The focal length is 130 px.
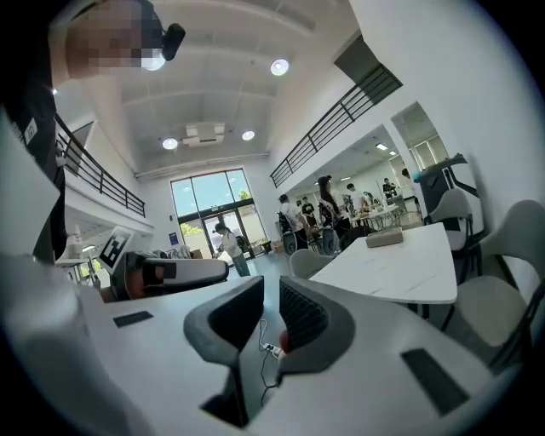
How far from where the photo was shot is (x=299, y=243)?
2569 mm

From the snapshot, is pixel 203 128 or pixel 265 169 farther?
pixel 265 169

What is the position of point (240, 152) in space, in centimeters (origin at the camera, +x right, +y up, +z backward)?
(-146.0, 285.9, -532.1)

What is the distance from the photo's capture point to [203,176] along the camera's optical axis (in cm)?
499.7

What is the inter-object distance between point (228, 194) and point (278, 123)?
371.2cm

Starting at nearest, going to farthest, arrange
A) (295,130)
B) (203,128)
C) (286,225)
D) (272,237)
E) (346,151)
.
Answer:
(286,225) < (346,151) < (203,128) < (295,130) < (272,237)

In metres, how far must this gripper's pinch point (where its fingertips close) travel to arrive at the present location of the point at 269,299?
2.238

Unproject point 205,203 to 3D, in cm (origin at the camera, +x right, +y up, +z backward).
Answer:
(-275.2, 52.5, -488.4)

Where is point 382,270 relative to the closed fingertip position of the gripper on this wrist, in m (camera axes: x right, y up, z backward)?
(0.514, -0.199, -0.358)

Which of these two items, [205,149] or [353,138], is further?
[205,149]

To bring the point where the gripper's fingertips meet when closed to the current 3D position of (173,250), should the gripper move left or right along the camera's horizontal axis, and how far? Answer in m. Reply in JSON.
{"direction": "left", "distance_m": 3.429}

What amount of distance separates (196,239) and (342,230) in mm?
4876

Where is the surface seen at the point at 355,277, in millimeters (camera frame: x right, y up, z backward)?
(401, -299, -533)

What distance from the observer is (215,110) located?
10.957 feet

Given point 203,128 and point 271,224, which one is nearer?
point 203,128

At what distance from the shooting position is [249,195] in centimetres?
574.2

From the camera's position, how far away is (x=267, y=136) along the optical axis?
17.556 ft

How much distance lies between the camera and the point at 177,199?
438.6 centimetres

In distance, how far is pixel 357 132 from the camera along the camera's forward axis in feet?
8.233

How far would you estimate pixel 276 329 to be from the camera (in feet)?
3.808

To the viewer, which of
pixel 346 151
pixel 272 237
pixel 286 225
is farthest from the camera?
pixel 272 237

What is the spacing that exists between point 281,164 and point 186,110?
405.5 cm

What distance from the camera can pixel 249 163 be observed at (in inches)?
227.44

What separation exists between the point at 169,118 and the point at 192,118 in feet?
2.578

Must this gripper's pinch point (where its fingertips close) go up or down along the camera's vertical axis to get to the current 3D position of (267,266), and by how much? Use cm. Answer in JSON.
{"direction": "down", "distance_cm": 146.3}

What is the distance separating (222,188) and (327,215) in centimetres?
470.3

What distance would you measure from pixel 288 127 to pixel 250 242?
196.37 inches
